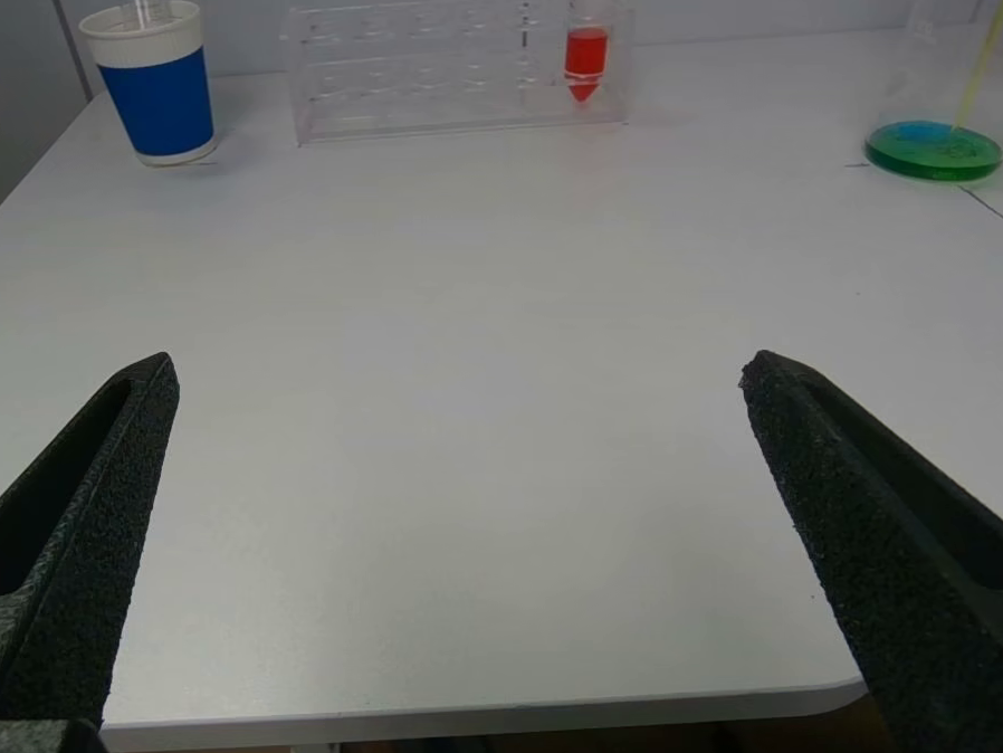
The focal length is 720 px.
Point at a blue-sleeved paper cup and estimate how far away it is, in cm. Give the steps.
Position in the image: (149, 56)
Edge pixels: (108, 90), (207, 78)
Size in the image = √((207 - 108)² + (90 - 78)²) = 100 px
Physical size ≈ 6.6 cm
Distance = focal length × physical size / size in the image = 720 × 6.6 / 100 = 47.5 cm
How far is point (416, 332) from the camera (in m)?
0.349
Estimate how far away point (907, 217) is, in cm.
40.2
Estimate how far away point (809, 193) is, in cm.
42.8
